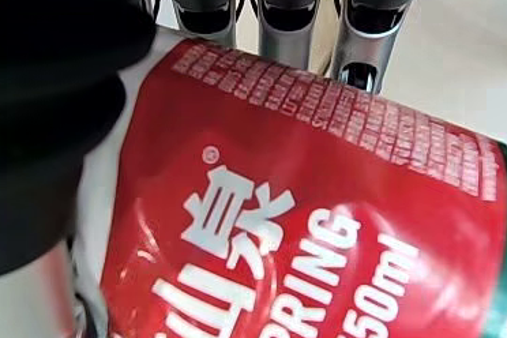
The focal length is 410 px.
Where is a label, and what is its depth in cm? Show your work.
Location: (315, 239)
Endpoints: (115, 207), (501, 325)
Apparent size = √((501 − 115)² + (325 − 207)²) = 404 px
Real size ≈ 7.0 cm
Distance = focal length × real size / apparent size = 410 × 7.0 / 404 = 7.1 cm
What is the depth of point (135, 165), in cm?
7.9
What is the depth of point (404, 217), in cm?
7.4
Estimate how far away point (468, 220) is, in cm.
7.5
